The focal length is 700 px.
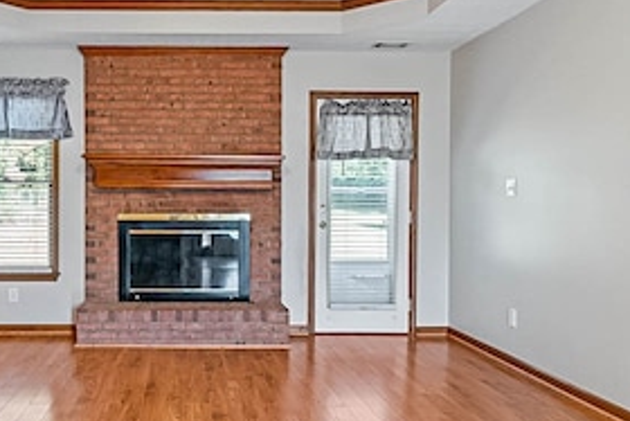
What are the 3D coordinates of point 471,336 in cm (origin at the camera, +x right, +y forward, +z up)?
(117, 576, -98)

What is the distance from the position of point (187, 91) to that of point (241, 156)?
0.71 m

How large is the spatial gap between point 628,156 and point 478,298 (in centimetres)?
204

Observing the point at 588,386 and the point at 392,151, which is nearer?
the point at 588,386

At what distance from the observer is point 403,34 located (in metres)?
5.39

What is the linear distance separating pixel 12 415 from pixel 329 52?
12.6 ft

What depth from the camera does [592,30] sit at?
164 inches

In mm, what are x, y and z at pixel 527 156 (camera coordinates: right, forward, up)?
(1341, 4901, 352)

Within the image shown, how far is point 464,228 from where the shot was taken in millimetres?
5898

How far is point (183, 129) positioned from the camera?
5.71 m

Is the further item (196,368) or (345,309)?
(345,309)

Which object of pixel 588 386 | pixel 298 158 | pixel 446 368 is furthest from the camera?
pixel 298 158

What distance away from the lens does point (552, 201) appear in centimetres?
459

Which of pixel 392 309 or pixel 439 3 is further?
pixel 392 309

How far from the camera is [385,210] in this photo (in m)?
6.14

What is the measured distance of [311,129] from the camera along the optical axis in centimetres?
596

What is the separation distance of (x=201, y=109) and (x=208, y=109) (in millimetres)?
56

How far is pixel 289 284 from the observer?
5.94 metres

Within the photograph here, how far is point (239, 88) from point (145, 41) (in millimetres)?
886

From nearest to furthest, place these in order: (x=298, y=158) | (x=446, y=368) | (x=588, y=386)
(x=588, y=386) → (x=446, y=368) → (x=298, y=158)

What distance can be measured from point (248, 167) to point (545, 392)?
2.71 metres

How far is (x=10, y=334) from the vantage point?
5424 millimetres

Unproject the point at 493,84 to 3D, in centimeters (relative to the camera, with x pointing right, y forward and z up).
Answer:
(125, 540, 91)
